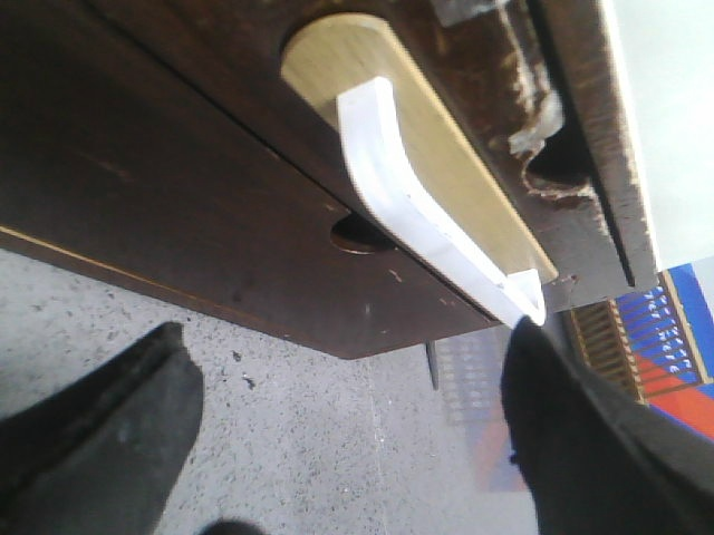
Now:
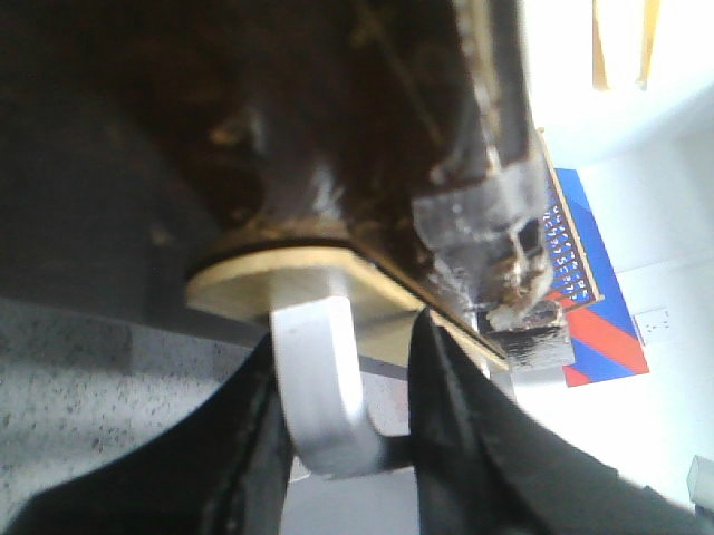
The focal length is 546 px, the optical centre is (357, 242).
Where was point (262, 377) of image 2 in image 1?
on the gripper
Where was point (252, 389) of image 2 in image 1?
on the gripper
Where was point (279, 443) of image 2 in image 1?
on the gripper
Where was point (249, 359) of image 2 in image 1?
on the gripper
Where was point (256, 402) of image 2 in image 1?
on the gripper
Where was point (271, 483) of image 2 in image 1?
on the gripper
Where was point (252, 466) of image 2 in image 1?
on the gripper
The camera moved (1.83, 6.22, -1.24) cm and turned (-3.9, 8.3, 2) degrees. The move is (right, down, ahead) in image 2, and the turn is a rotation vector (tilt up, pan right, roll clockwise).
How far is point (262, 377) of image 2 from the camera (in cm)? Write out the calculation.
Match in image 1: it moves with the camera, so can't triangulate
Estimated depth ≈ 9.5 cm
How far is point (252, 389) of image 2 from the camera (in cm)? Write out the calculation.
Match in image 1: it moves with the camera, so can't triangulate
Estimated depth ≈ 9.1 cm
